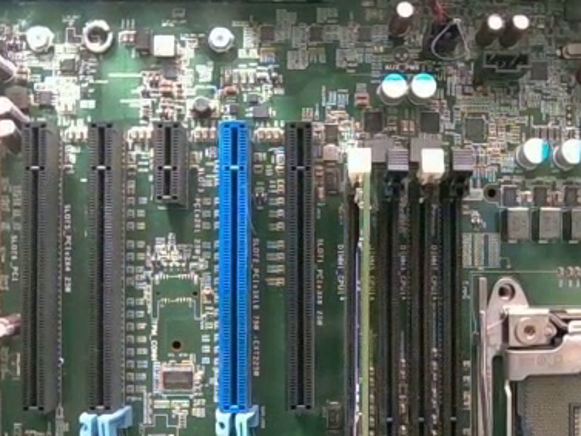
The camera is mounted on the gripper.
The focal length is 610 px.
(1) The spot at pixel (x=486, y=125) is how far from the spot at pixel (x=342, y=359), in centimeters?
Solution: Close to 9.1 cm.
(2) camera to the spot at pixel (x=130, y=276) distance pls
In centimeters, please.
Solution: Maybe 19.9 cm.
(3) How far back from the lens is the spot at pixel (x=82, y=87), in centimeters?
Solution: Depth: 20.7 cm.
